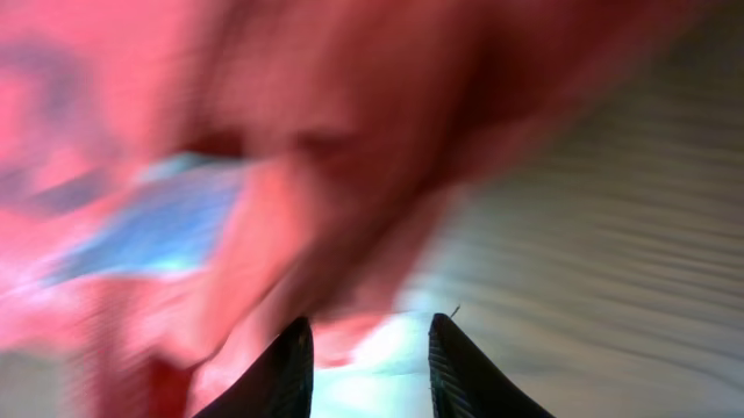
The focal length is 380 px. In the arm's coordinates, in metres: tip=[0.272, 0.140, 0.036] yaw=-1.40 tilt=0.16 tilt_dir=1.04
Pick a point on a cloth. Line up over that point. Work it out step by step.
Cloth: at (380, 100)
Where the gripper would land: (385, 260)
Error right in the picture ~ -0.002 m
Error up in the picture ~ 0.058 m
Picture right, in the arm's axes = (cos(yaw), sin(yaw)) = (cos(-1.40), sin(-1.40)) = (0.170, -0.985)
Picture up, in the arm's axes = (-sin(yaw), cos(yaw)) = (0.985, 0.170)
Move = error right * picture right + error up * picture up = -0.002 * (0.170, -0.985) + 0.058 * (0.985, 0.170) = (0.057, 0.012) m
New position = tip + move = (0.272, 0.140) + (0.057, 0.012) = (0.329, 0.152) m
Distance to move = sqrt(0.057**2 + 0.012**2) = 0.058 m
Already lined up (within 0.02 m)? 0.058 >= 0.02, so no
